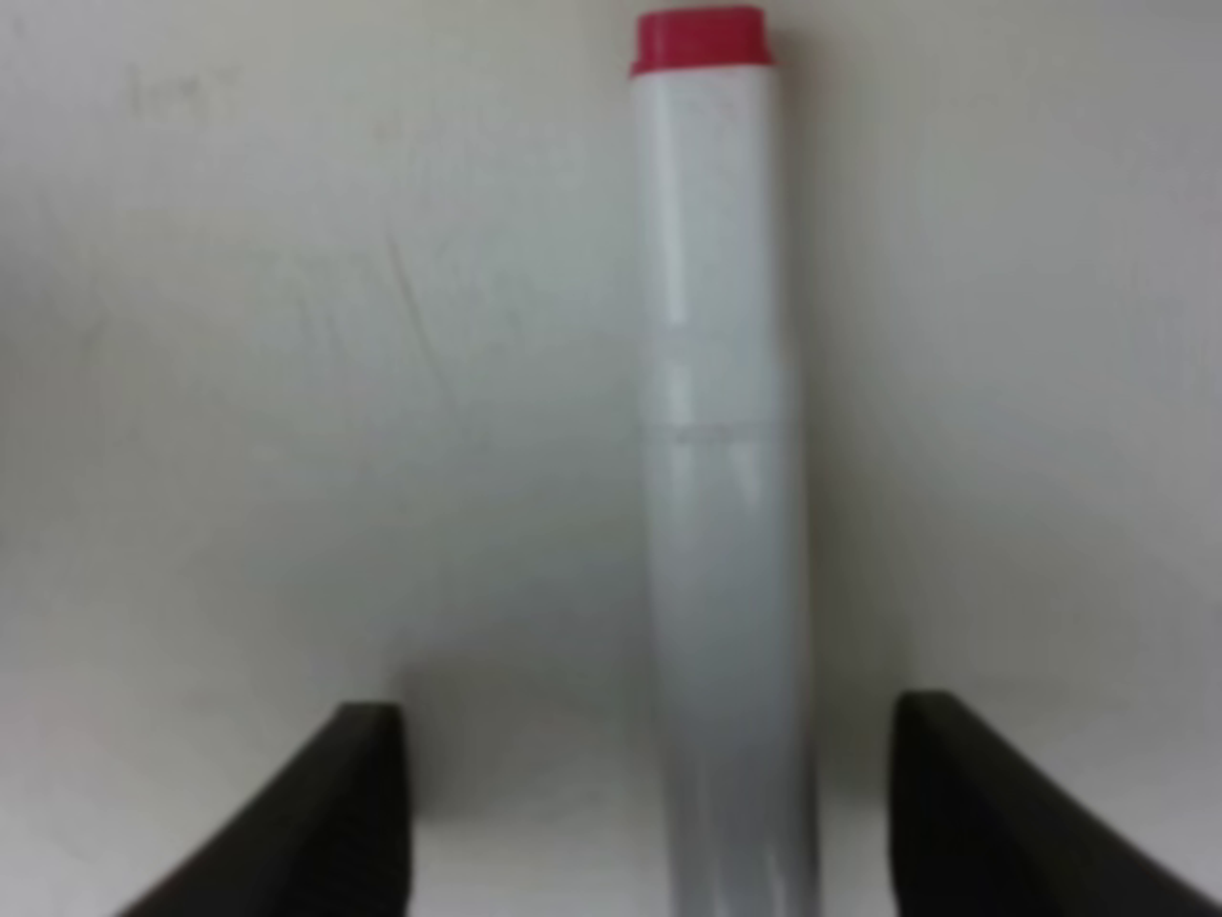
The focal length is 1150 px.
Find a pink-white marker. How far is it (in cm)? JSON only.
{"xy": [722, 461], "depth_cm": 11.5}
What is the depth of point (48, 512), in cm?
12.5
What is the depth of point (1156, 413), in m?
0.13
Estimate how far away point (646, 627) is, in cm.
12.9
